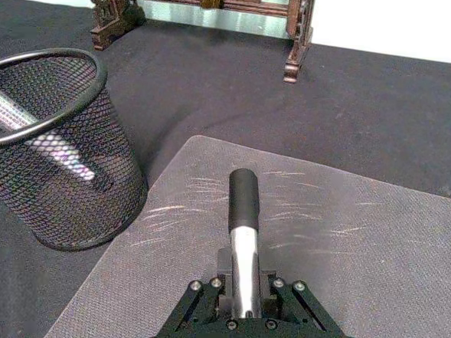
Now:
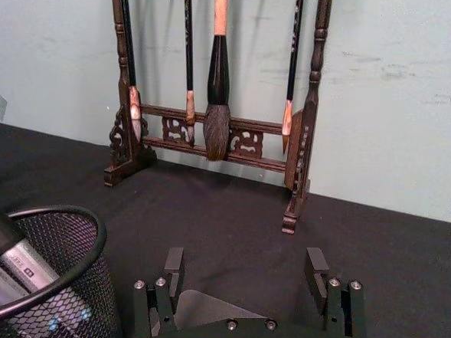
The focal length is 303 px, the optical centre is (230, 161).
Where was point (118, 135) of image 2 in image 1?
out of view
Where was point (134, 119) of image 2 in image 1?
out of view
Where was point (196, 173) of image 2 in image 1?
[190, 30]
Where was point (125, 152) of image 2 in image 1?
[110, 8]
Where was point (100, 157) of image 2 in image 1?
[84, 20]
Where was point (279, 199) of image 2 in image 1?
[280, 51]
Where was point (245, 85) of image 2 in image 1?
out of view
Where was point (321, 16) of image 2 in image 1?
out of view
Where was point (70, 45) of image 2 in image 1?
out of view
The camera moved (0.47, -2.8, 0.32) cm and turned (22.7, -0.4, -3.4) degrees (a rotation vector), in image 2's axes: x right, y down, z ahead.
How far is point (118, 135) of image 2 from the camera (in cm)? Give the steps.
Match in image 1: out of view, so can't triangulate
Depth by eye ≈ 47.5 cm
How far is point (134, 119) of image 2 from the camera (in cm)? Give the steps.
Match in image 1: out of view, so can't triangulate
Depth by eye ≈ 39.9 cm
